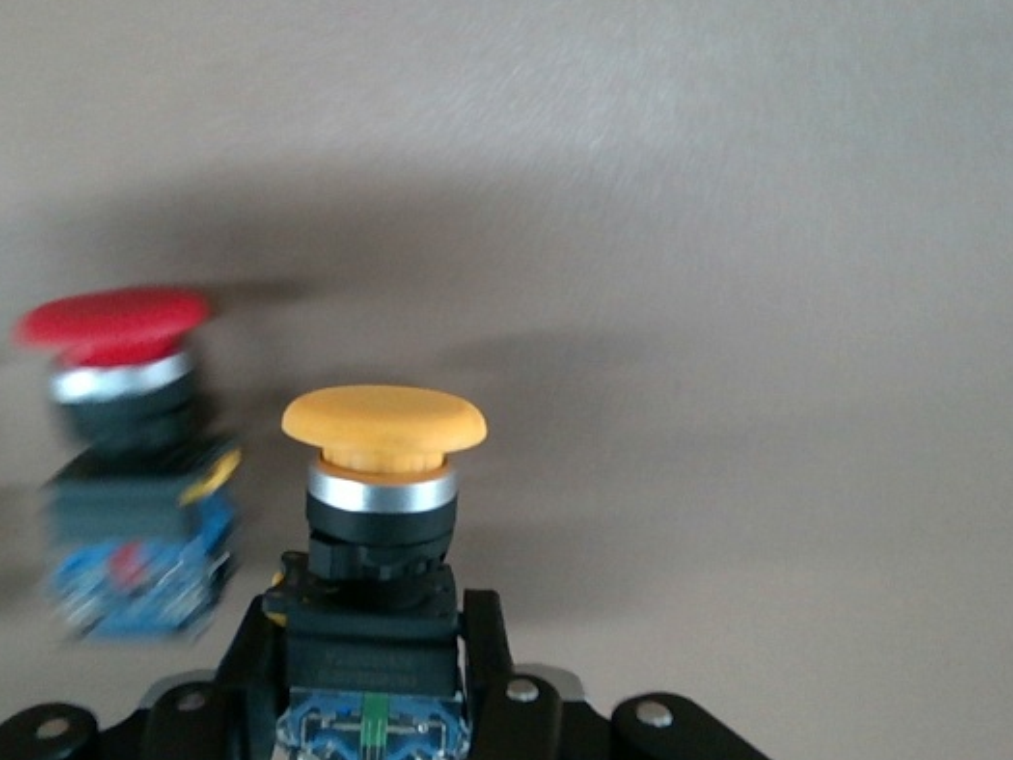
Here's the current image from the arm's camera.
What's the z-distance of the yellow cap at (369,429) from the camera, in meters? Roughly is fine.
Somewhere near 0.14 meters.

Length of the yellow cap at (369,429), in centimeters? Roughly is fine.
I'd say 4 centimeters.

